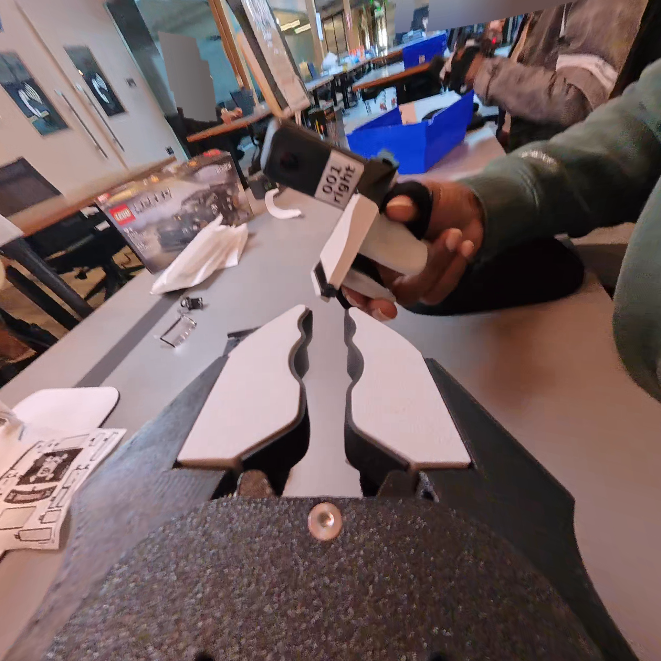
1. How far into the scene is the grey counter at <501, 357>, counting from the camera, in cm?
24.3
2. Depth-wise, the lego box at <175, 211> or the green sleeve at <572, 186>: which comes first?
green sleeve
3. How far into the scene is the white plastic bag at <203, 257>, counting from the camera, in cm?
50.7
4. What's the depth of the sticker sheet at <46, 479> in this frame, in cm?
25.4
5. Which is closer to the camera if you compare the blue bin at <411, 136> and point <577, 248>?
point <577, 248>
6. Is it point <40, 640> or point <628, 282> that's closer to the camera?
point <40, 640>
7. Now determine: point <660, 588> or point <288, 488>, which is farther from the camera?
point <288, 488>
